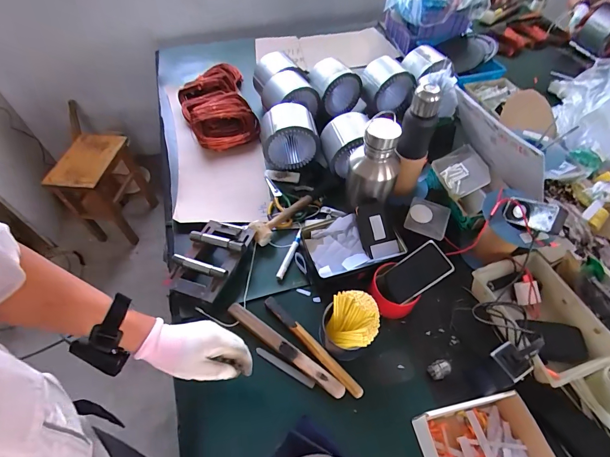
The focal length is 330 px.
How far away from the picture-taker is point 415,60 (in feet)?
3.585

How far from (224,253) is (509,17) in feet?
5.804

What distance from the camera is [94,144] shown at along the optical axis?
153.3 centimetres

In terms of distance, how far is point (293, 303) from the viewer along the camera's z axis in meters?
0.737

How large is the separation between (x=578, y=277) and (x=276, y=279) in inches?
26.42

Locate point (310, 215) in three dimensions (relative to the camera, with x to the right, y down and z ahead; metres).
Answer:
(0.013, -0.034, 0.861)

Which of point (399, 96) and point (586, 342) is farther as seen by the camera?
point (399, 96)

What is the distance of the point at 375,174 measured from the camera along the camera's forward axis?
774 millimetres

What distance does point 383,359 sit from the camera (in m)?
0.666

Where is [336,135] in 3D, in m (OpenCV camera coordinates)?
(0.086, -0.257, 0.922)

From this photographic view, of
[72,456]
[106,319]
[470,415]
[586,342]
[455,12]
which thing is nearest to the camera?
[72,456]

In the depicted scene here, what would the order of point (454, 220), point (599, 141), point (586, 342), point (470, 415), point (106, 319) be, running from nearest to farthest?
point (106, 319) → point (470, 415) → point (586, 342) → point (454, 220) → point (599, 141)

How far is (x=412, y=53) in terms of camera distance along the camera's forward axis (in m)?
1.108

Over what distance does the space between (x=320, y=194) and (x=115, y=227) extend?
128.4cm

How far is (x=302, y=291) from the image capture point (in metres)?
0.749

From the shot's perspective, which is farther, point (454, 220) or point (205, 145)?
point (205, 145)

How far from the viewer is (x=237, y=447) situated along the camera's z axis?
0.581 m

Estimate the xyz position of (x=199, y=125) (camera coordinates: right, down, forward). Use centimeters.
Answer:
(-32.9, -32.2, 103.7)

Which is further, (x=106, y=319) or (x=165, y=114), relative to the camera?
(x=165, y=114)

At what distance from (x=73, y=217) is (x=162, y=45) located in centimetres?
92.4

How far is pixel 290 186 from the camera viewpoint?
0.932m

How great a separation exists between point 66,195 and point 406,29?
167.7 cm

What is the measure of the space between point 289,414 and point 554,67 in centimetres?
163.4
